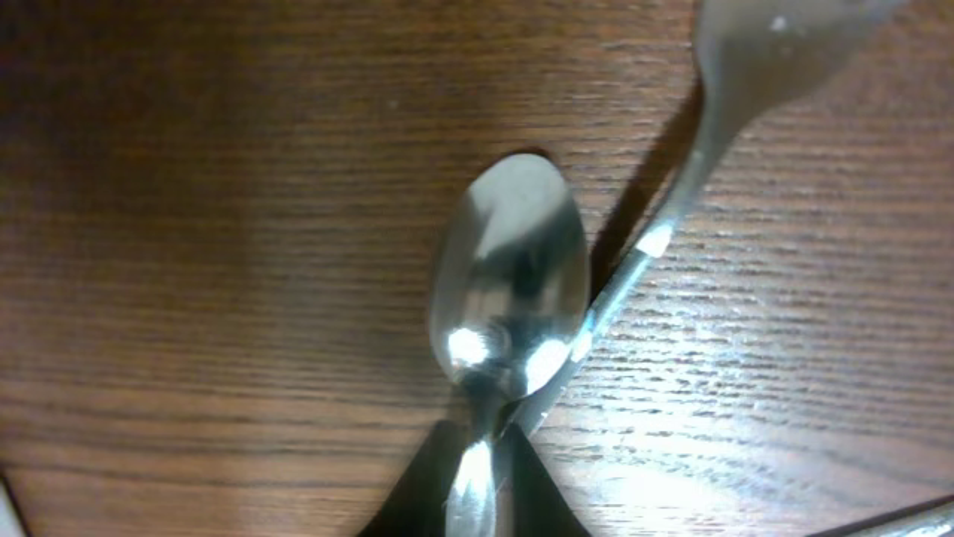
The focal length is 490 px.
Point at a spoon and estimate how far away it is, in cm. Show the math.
Pixel: (512, 270)
Endpoints: (431, 345), (571, 345)
Size in pixels = 571 - 431 = 140 px
Physical size ~ 2.7 cm
Depth = focal length * physical size / size in pixels = 490 * 2.7 / 140 = 9.4 cm
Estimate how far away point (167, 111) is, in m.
0.081
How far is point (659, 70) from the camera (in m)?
0.075
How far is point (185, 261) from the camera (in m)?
0.093
